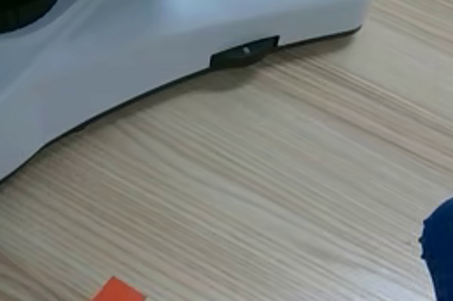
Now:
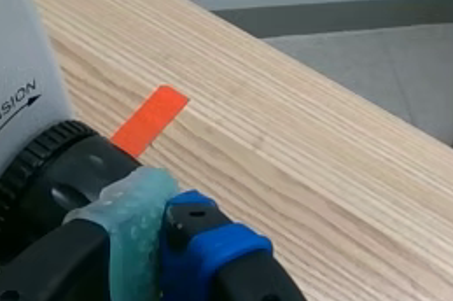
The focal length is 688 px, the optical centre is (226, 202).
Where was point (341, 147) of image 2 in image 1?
out of view
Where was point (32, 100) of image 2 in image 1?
out of view
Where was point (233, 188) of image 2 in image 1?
out of view
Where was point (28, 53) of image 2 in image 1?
out of view
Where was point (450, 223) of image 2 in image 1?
out of view
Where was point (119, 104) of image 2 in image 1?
out of view
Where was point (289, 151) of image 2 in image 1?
out of view
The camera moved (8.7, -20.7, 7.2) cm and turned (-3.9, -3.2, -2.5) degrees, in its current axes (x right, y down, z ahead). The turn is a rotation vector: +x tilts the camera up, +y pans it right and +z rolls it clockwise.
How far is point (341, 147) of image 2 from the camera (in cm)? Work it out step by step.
Match in image 1: out of view, so can't triangulate
Estimated depth ≈ 40.2 cm
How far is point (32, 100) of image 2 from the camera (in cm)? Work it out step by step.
Match in image 1: out of view, so can't triangulate
Estimated depth ≈ 20.4 cm
